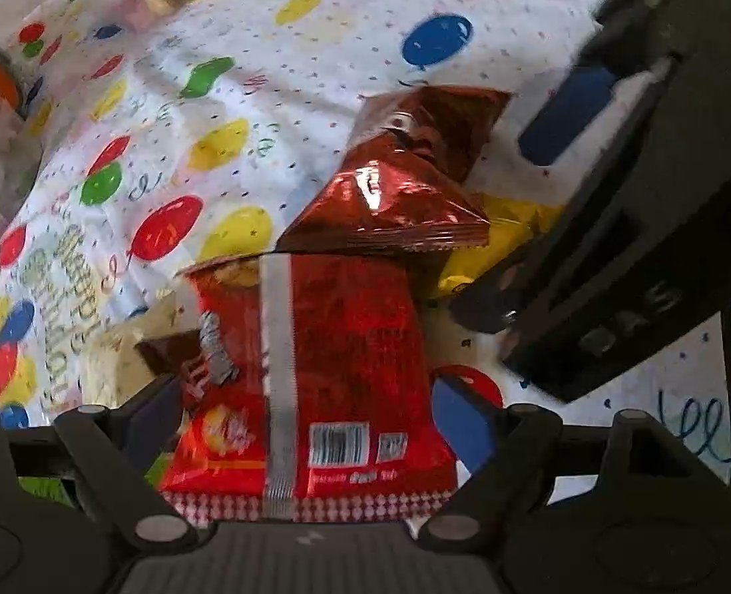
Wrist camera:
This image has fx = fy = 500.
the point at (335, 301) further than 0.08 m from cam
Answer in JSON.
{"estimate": true}
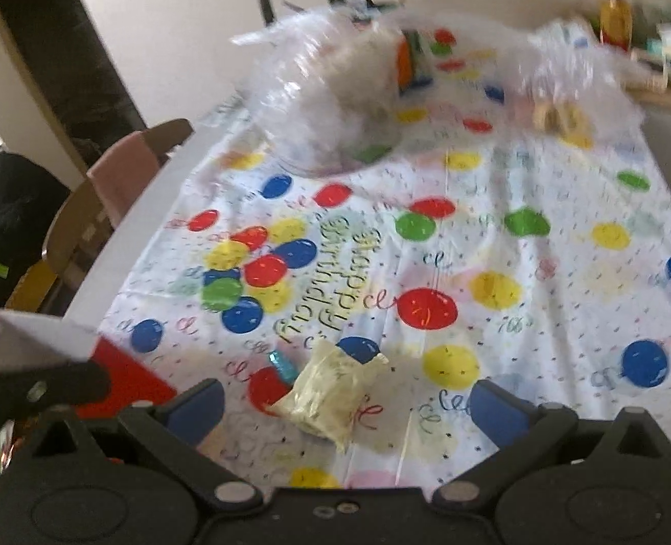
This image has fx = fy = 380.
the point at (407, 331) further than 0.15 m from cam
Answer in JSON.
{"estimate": true}
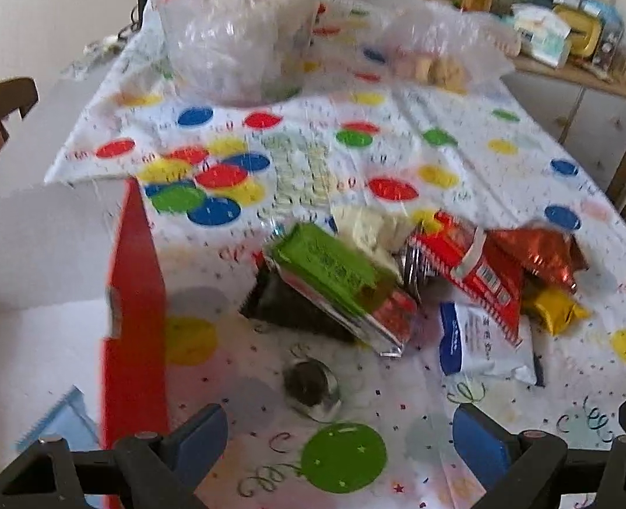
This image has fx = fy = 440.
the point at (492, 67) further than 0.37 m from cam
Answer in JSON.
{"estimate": true}
